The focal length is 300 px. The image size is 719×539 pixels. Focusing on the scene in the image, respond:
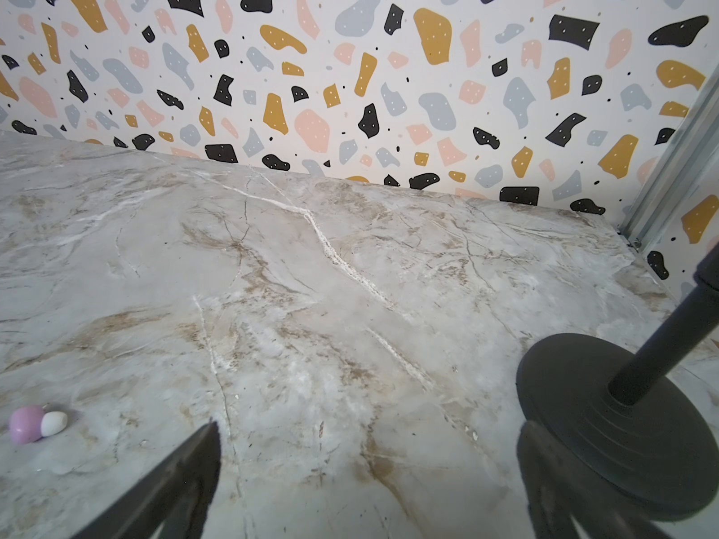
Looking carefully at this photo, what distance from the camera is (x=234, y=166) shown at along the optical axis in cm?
49.8

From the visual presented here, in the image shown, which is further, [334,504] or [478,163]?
[478,163]

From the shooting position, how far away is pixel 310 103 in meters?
0.451

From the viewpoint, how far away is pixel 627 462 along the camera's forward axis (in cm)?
16.7

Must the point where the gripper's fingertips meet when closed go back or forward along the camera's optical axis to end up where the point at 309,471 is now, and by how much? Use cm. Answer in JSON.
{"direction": "forward", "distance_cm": 8.1}

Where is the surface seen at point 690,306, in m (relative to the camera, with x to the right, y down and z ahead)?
(0.166, 0.017, 0.146)

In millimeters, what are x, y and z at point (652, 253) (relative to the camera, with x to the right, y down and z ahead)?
(412, -21, 408)

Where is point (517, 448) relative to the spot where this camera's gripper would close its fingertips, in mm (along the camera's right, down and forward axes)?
(48, 3, -1)

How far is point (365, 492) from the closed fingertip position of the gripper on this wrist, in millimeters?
99

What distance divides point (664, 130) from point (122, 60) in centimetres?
77.5

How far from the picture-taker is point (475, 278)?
0.309 meters

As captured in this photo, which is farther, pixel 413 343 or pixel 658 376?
pixel 413 343

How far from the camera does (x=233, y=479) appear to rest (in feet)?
0.563

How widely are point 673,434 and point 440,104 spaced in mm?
395

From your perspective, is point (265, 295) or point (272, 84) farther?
point (272, 84)

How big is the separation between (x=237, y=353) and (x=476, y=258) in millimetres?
257

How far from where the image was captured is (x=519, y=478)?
6.88 inches

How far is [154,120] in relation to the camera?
0.524 m

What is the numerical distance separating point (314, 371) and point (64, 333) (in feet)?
0.647

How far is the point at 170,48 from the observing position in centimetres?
45.3

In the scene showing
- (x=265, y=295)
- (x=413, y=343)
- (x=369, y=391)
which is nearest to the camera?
(x=369, y=391)

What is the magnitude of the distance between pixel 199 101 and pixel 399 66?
0.322m

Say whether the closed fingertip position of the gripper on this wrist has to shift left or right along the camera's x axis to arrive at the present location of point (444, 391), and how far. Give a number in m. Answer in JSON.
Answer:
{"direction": "right", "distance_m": 0.058}

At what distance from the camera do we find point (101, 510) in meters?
0.160

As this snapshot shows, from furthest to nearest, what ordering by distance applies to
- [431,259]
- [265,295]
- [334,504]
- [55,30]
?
1. [55,30]
2. [431,259]
3. [265,295]
4. [334,504]

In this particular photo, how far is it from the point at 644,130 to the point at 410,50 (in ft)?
1.038

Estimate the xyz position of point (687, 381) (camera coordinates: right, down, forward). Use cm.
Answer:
(25.3, 8.1, 22.5)
